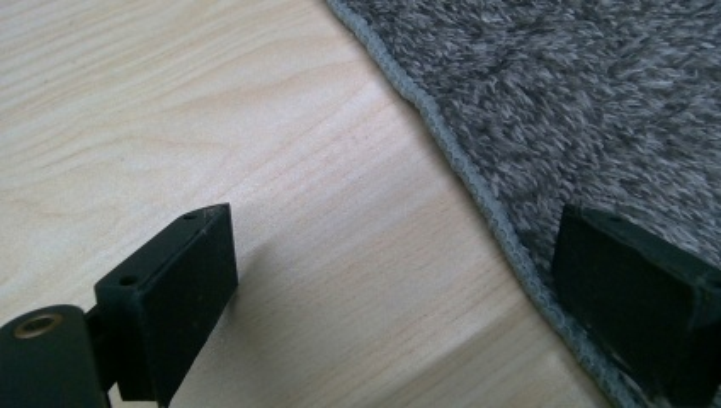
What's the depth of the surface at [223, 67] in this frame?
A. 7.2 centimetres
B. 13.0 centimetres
B
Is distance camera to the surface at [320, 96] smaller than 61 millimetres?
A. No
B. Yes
A
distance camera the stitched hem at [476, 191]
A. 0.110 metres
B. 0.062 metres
A
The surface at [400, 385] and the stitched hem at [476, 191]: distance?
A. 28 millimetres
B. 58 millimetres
B
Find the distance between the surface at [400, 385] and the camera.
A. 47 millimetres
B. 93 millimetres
B
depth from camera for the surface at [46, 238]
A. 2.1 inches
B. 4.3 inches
B
